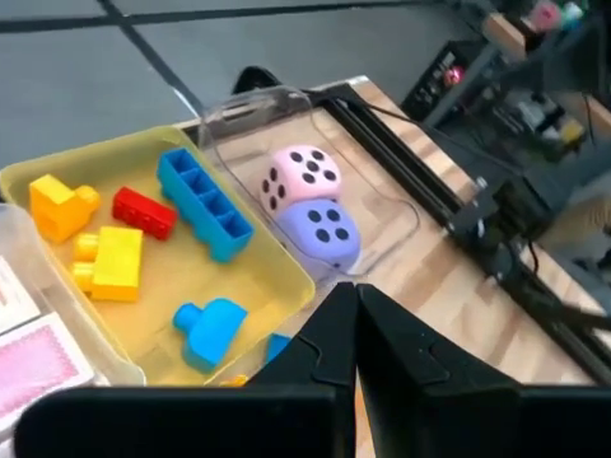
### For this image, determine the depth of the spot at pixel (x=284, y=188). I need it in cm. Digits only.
50

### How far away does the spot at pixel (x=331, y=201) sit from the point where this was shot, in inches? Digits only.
20

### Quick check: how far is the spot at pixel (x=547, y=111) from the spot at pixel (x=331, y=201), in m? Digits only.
3.02

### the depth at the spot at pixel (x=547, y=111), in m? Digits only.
2.87

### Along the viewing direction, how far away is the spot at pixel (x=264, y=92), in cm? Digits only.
63

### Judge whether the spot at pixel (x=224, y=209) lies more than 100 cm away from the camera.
No.

